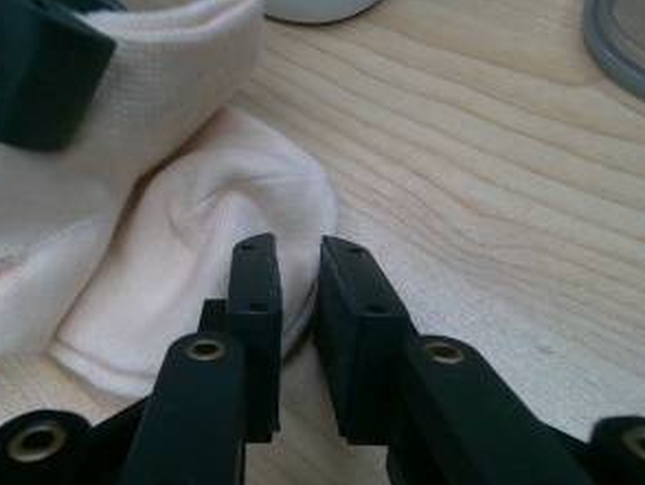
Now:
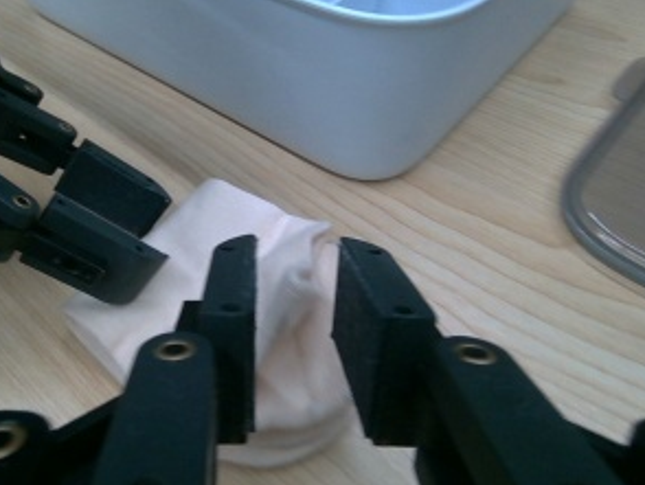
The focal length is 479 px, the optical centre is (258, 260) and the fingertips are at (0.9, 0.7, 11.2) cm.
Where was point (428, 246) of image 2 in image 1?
[401, 99]
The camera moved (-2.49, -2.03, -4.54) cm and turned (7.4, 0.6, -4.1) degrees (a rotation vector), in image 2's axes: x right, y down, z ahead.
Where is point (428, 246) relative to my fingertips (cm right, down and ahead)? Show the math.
Match in image 1: (401, 99)
Lens distortion: small
Without the rotation = (401, 99) rotated by (-7.4, -0.6, 4.1) degrees = (400, 176)
Parallax in y = 176 − 246 = -70 px
Pixels from centre = 176 − 260 = -84 px
Depth = (focal length × move down − pixels from centre × move ahead) / parallax = (479 × (-2.03) − (-84) × (-4.54)) / (-70) = (-972.37 − 381.36) / (-70) = -1353.73 / (-70) = 19.3 cm
Right of the camera = (x − centre x) × depth / focal length = (428 − 258) × 19.3 / 479 = 6.8 cm
Down from the camera = (y − centre y) × depth / focal length = (246 − 260) × 19.3 / 479 = -0.6 cm
From the fingertips = (right, down, depth) − fingertips = (6.8, -0.6, 19.3) − (0.9, 0.7, 11.2) = (5.9, -1.3, 8.1) cm
Between the fingers? no
